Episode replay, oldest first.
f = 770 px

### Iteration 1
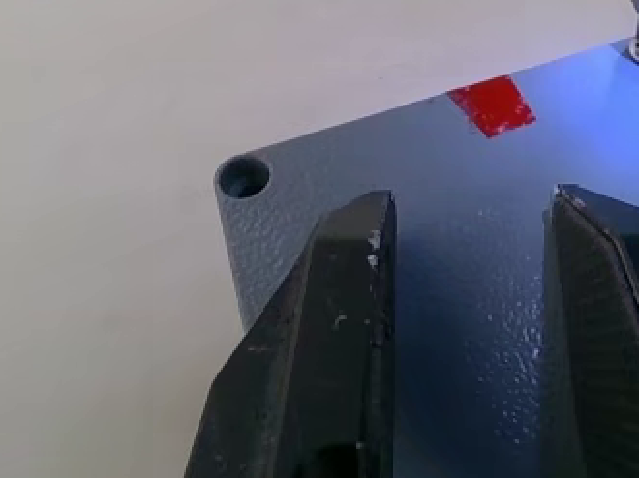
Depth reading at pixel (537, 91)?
12 cm
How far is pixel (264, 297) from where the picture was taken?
11 cm
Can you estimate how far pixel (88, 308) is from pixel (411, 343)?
10 cm

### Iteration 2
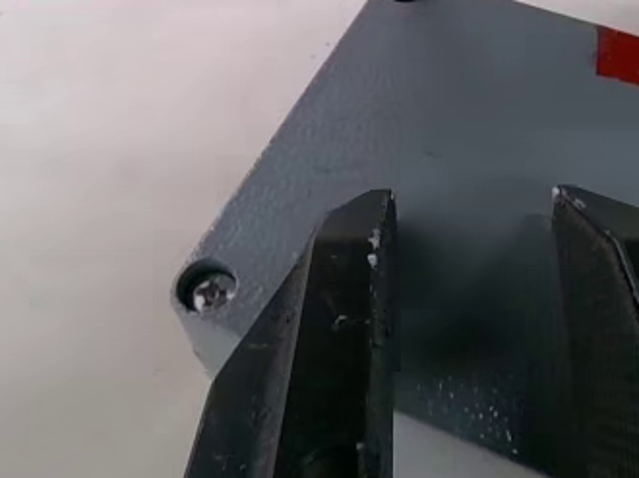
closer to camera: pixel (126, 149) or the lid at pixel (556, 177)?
the lid at pixel (556, 177)
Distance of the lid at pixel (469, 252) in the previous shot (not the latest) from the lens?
10 cm
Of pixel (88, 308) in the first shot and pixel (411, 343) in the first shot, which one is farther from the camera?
pixel (88, 308) in the first shot
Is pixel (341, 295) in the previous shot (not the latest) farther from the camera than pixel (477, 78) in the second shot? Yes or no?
no
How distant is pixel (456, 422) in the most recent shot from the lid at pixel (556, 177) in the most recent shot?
4 cm
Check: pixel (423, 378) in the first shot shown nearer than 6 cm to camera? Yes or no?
no
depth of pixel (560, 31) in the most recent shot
12 cm
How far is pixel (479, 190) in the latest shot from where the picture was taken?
10 cm
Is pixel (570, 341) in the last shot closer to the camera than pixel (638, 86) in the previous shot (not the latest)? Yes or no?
yes
